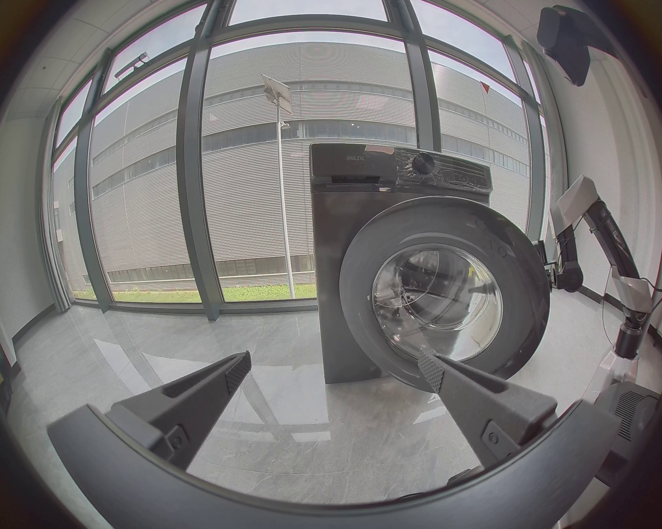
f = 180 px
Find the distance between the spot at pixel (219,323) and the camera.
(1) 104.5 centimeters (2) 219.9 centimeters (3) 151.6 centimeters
(1) 104.5 centimeters
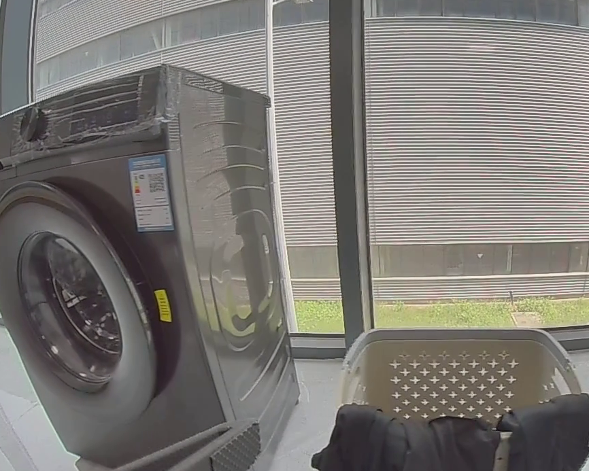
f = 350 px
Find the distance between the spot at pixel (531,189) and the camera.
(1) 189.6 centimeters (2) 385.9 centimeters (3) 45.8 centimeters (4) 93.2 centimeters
(4) 93.2 centimeters
